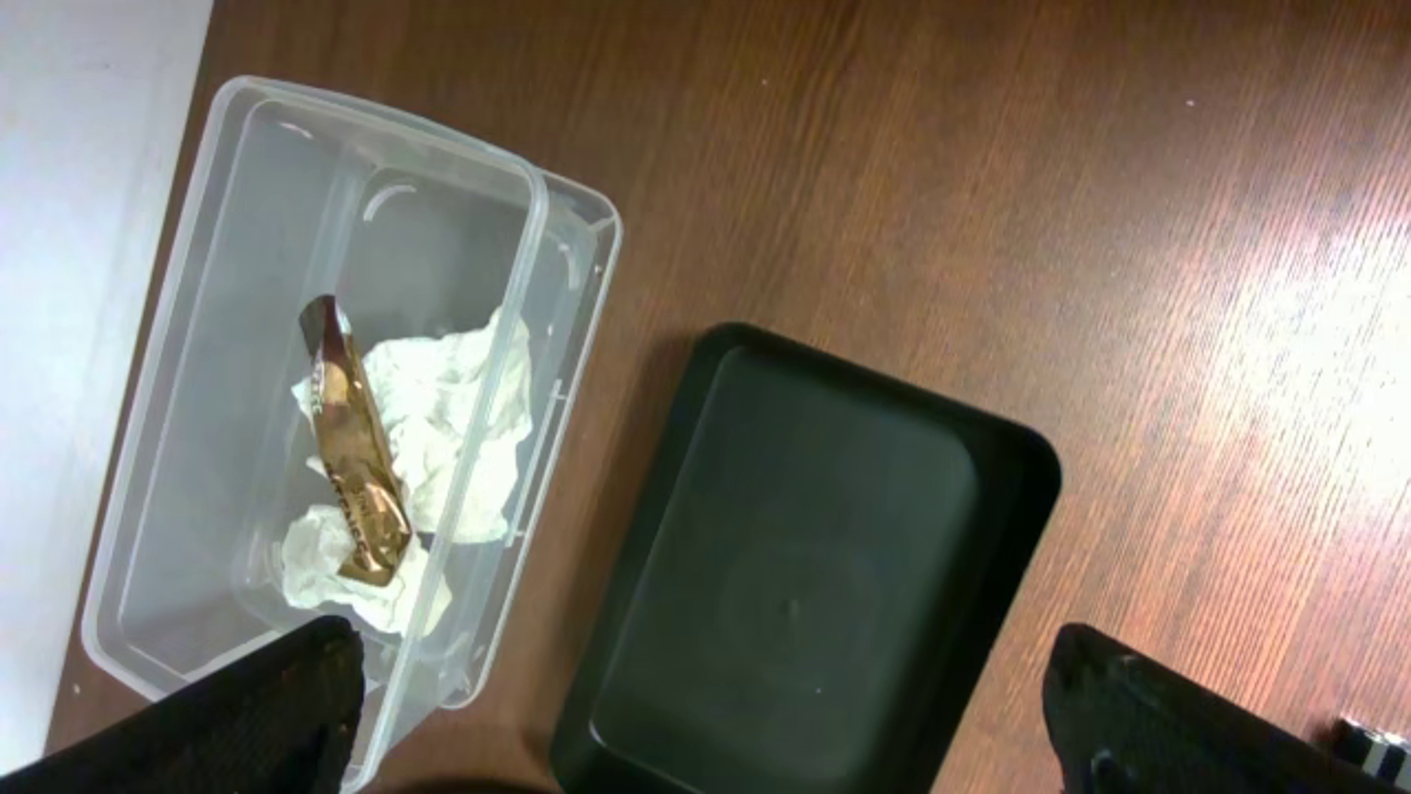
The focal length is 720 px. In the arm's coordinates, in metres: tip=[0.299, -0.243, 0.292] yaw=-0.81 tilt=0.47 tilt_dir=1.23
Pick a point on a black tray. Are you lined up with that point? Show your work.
Black tray: pixel (845, 506)
Spot straight below the gripper: (829, 456)
Offset right in the image ≈ 0.009 m
Offset up in the image ≈ -0.027 m
Image right, in the arm's axes = (cos(yaw), sin(yaw)) = (cos(-0.81), sin(-0.81)) = (0.689, -0.724)
Image up, in the arm's axes = (-sin(yaw), cos(yaw)) = (0.724, 0.689)
Move = offset right * image right + offset up * image up = 0.009 * (0.689, -0.724) + (-0.027) * (0.724, 0.689) = (-0.013, -0.025) m
Goal = tip + move = (0.299, -0.243) + (-0.013, -0.025) = (0.286, -0.268) m
Length of the move = sqrt((-0.013)^2 + (-0.025)^2) = 0.028 m
Lined up (within 0.02 m)? 0.028 >= 0.02, so no
